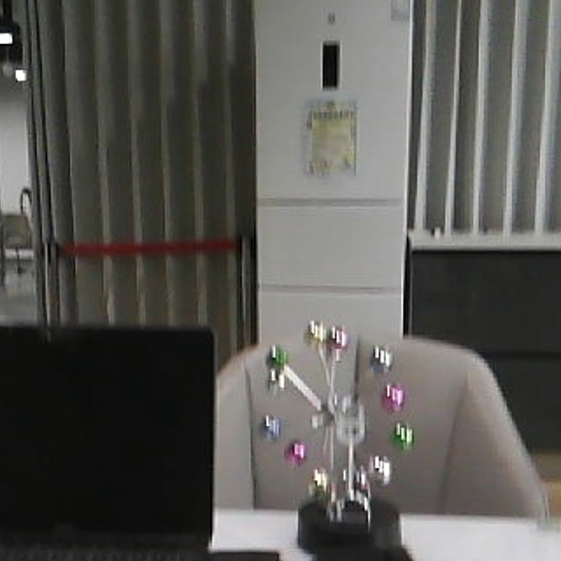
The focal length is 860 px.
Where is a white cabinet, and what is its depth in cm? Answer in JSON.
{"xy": [333, 85], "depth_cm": 328.6}
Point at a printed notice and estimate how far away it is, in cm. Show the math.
Location: (333, 137)
Edge pixels: (330, 97), (330, 174)
Span in the image = 174 - 97 = 77 px
True span ≈ 28.5 cm
Depth = focal length * true span / span in the image = 860 * 28.5 / 77 = 318.3 cm
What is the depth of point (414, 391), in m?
1.10
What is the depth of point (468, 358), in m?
1.12
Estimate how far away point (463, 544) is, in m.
0.87
